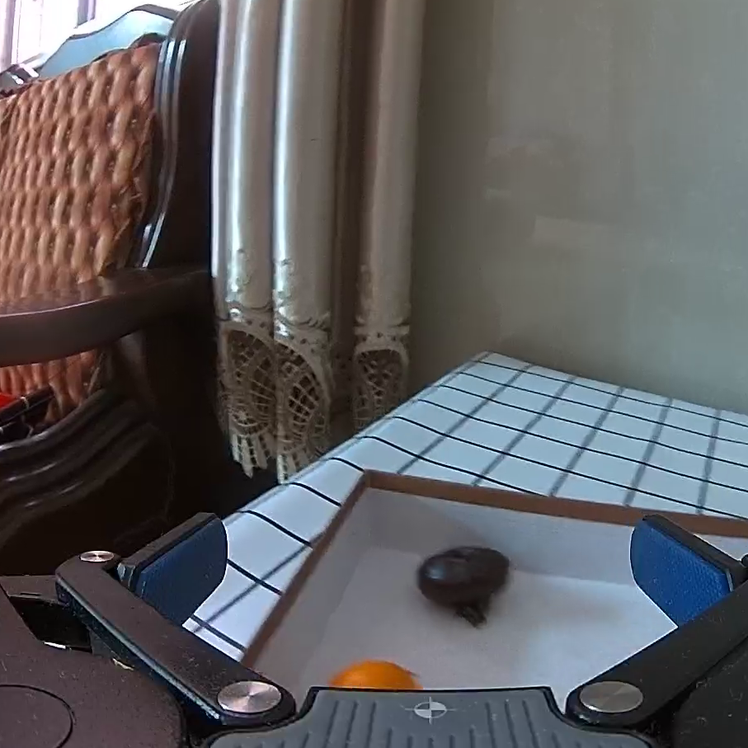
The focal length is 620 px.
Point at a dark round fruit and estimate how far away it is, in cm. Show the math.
Position in the image: (461, 577)
Opposite edges: (430, 557), (495, 593)
Span in pixels = sqrt((495 - 430)^2 + (593 - 557)^2) = 74 px
Actual span: about 3.4 cm
Distance from the camera = focal length * actual span / span in pixels = 620 * 3.4 / 74 = 28.5 cm
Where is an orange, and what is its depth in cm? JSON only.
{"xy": [369, 674], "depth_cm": 20.0}
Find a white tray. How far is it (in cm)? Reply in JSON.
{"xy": [571, 614], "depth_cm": 27.6}
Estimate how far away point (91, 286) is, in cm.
58.9
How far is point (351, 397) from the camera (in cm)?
65.0
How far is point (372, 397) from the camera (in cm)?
64.7
